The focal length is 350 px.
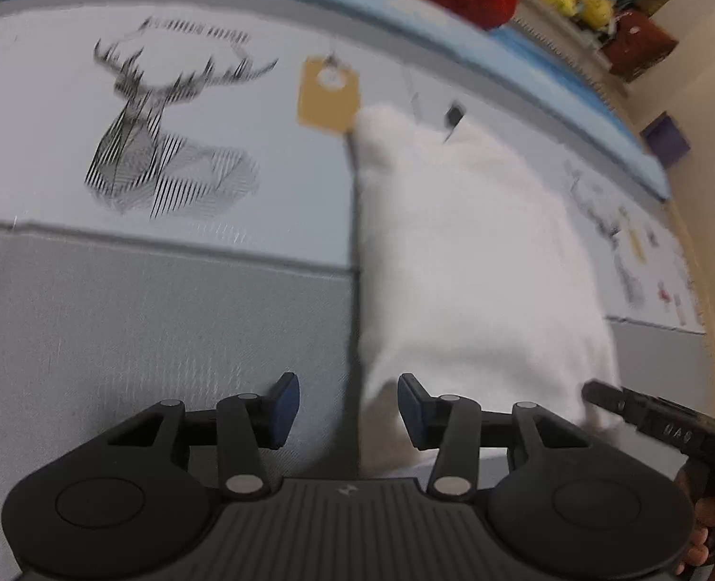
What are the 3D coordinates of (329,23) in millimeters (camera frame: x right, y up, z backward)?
(-35, 345, -359)

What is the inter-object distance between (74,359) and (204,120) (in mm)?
189

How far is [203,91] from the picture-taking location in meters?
0.236

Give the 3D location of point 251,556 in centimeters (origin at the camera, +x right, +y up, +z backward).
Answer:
(-1.6, -4.0, -4.0)

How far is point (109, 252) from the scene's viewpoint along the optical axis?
0.166m

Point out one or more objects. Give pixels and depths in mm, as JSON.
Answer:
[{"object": "deer drawing", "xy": [165, 150], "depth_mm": 204}, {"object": "brown tag", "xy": [326, 94], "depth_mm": 291}, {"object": "white cloth", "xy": [464, 263], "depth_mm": 208}]

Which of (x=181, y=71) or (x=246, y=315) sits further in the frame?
(x=181, y=71)

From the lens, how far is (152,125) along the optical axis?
0.206 m

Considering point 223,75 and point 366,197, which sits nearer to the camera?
point 366,197

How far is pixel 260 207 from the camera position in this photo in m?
0.219

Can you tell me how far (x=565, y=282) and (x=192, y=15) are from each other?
1.509 ft

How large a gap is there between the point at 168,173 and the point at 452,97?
1.165ft

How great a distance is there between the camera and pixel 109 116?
193 mm

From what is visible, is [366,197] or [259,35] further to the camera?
[259,35]

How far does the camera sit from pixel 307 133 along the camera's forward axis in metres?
0.261

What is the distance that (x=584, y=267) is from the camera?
0.907ft

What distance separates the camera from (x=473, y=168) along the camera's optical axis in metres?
0.266

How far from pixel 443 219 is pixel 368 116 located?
108 millimetres
